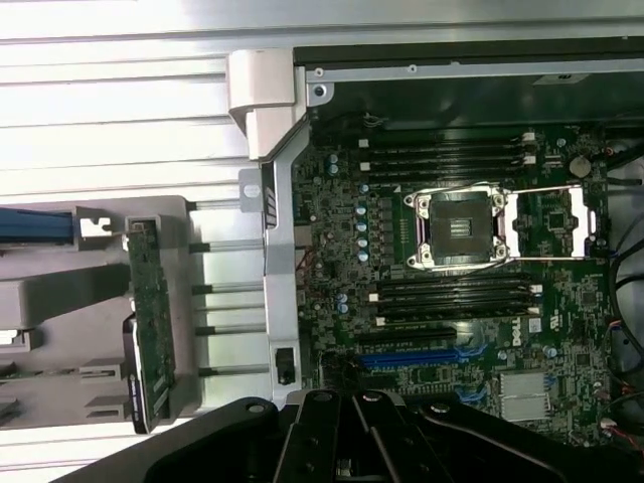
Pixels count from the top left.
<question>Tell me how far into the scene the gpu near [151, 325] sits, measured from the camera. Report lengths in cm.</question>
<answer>approximately 31.2 cm</answer>
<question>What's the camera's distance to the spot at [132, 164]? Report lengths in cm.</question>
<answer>approximately 37.3 cm</answer>
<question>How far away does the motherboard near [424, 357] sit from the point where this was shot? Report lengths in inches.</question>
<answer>approximately 14.4 in</answer>
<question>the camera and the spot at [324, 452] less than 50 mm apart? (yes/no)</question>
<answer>no</answer>
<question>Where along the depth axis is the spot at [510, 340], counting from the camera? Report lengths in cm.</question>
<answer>approximately 36.9 cm</answer>
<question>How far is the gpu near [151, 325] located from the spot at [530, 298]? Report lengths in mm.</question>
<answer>approximately 333 mm</answer>
